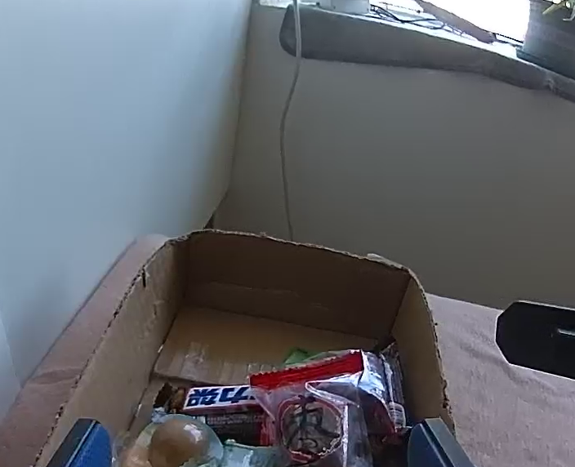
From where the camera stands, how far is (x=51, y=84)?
0.259 metres

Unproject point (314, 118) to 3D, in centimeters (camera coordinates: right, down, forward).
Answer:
(4.4, -18.3, 78.7)

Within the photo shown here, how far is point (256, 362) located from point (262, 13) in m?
0.595

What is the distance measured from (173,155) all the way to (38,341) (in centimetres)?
28.2

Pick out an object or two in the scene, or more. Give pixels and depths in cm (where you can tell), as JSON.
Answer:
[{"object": "open cardboard box", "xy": [421, 313], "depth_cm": 30.1}, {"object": "dark bar", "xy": [216, 399], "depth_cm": 26.2}, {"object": "red-edged clear bag", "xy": [311, 413]}, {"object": "potted plant", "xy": [563, 28], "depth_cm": 68.9}]

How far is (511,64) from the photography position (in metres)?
0.707

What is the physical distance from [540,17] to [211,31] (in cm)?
55.2

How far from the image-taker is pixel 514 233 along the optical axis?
0.816 meters

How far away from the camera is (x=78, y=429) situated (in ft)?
0.330

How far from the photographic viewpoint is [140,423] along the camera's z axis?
0.852 feet

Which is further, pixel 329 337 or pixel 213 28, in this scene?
pixel 213 28

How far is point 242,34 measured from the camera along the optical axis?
0.706 m

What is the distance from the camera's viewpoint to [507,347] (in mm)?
135

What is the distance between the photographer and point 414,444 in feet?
0.351

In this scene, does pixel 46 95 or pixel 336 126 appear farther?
pixel 336 126

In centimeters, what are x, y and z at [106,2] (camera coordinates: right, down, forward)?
(-11.7, -15.9, 29.7)

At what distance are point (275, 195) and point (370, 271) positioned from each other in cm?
52.3

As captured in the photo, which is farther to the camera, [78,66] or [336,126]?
[336,126]
